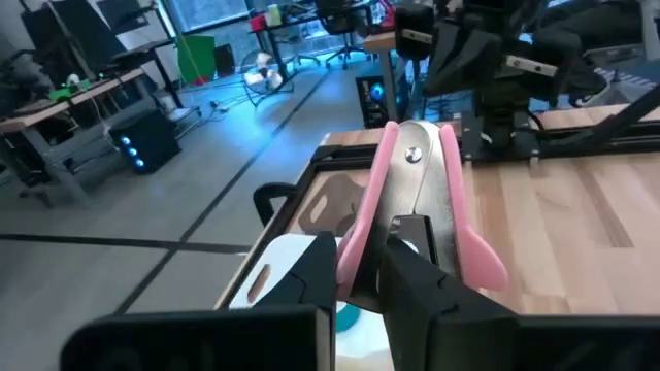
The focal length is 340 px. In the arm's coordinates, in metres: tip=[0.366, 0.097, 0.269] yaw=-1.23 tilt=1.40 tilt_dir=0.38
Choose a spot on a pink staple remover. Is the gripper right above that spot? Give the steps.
Pink staple remover: at (414, 205)
Where the gripper would land: (363, 247)
Gap right in the picture ~ 0.018 m
Gap up in the picture ~ 0.000 m
Picture right, in the arm's axes = (cos(yaw), sin(yaw)) = (cos(-1.23), sin(-1.23)) = (0.334, -0.942)
Picture up, in the arm's axes = (-sin(yaw), cos(yaw)) = (0.942, 0.334)
Move = gap right * picture right + gap up * picture up = 0.018 * (0.334, -0.942) + 0.000 * (0.942, 0.334) = (0.006, -0.017) m
Goal = tip + move = (0.366, 0.097) + (0.006, -0.017) = (0.372, 0.080) m
Length of the move = sqrt(0.006**2 + (-0.017)**2) = 0.018 m
Lined up (within 0.02 m)? 0.018 < 0.02, so yes
